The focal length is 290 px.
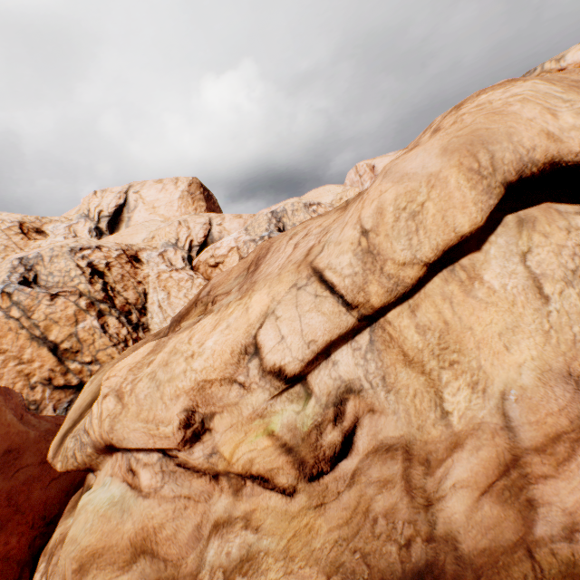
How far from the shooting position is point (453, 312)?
6043 mm

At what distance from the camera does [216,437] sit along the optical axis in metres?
6.91

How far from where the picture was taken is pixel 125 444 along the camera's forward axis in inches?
263

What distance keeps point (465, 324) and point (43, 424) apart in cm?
1735

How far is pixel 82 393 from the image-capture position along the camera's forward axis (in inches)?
439

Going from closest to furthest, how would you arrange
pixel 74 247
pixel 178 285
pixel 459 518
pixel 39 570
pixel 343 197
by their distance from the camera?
pixel 459 518, pixel 39 570, pixel 74 247, pixel 178 285, pixel 343 197

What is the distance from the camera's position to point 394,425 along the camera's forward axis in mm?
6406

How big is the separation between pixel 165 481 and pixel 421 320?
284 inches

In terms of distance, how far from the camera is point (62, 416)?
1534cm

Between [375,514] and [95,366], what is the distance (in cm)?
3075

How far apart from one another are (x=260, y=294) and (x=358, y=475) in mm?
4737

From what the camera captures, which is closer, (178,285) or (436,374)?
(436,374)

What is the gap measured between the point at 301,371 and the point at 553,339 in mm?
5118

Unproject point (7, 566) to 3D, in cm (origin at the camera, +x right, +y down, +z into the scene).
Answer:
(-896, 879, 920)

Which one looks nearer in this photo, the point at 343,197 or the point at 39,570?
the point at 39,570

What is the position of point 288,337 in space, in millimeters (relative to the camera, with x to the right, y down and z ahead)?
(-32, 1108, 6754)

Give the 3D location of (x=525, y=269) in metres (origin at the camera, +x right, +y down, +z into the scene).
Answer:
(4.87, -0.42, 6.01)

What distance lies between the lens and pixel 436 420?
5746mm

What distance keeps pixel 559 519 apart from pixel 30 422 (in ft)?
58.6

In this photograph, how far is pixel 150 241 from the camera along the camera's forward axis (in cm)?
4159

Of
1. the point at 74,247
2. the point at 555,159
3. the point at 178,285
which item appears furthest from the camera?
the point at 178,285

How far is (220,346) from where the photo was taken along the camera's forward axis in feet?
22.1

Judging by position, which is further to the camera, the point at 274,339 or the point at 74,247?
the point at 74,247
